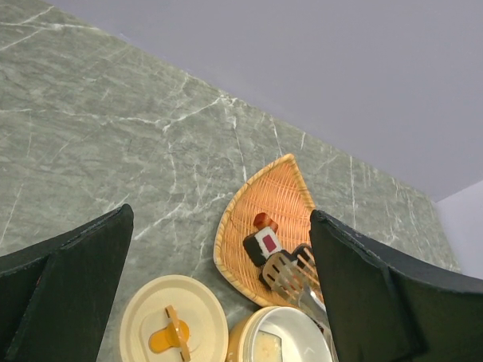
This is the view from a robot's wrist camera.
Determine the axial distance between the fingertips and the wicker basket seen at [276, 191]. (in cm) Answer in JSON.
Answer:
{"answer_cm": 20.8}
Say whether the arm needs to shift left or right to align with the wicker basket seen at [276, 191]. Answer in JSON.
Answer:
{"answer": "right"}
